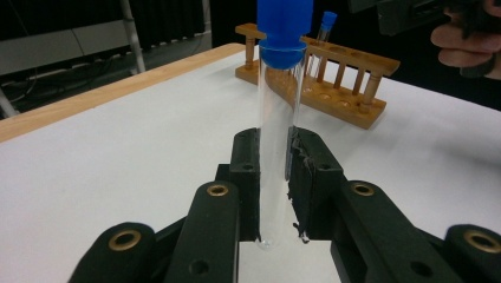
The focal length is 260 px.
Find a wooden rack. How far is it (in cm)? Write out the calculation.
Position in the image: (356, 106)
Edge pixels: (334, 115), (351, 48)
Apparent size = √((351 − 334)² + (115 − 48)²) = 69 px
Actual size ≈ 9.1 cm
Distance from the camera = focal length × actual size ÷ apparent size = 260 × 9.1 ÷ 69 = 34.3 cm
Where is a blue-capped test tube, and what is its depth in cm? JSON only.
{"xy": [284, 14], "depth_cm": 6.2}
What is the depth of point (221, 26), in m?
1.40
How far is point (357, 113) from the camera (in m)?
0.35
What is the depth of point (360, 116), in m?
0.34
